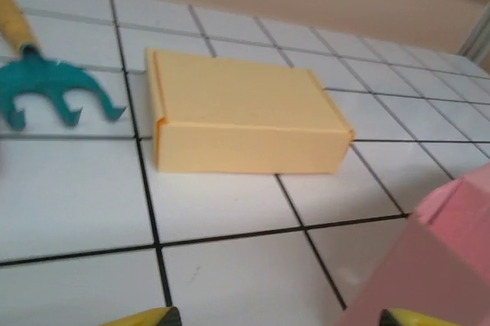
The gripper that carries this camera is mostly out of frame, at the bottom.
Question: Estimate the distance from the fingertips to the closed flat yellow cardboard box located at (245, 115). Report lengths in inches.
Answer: 7.3 inches.

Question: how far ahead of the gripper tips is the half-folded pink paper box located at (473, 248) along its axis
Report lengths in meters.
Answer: 0.062 meters.

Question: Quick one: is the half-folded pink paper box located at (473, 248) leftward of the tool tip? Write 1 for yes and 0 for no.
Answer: 0

